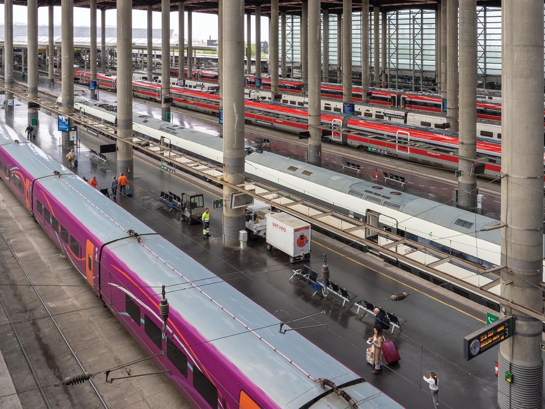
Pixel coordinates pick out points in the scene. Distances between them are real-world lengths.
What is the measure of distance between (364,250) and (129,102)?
80.2ft

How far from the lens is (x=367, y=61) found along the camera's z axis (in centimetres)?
7285

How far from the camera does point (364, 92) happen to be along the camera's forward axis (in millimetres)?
75727

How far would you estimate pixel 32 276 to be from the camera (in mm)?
23852

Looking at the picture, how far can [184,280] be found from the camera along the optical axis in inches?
643

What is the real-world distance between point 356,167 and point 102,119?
31384 millimetres

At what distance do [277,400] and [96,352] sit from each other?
9.16 metres

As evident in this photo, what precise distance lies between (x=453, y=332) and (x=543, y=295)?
201 inches

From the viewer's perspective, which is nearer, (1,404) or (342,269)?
(1,404)

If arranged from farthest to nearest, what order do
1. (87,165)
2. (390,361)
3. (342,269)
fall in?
(87,165) > (342,269) > (390,361)

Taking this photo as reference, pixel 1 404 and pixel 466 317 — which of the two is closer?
pixel 1 404

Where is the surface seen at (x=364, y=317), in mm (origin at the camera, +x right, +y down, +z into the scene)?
(3630, 4476, 20922)

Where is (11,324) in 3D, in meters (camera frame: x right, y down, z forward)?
(-9.51, 4.38, 19.74)

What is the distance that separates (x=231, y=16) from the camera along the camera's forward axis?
27963mm

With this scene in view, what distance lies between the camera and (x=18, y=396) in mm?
15582

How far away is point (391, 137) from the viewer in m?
48.7

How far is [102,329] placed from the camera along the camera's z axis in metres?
19.5

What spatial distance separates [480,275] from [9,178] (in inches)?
1156

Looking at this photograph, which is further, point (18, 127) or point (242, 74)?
point (18, 127)

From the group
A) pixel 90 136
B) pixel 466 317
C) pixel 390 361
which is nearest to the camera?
pixel 390 361

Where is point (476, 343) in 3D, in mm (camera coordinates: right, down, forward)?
(5174, 3516, 13319)

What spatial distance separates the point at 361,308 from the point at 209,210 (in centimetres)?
1655

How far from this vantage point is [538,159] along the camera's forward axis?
48.6ft
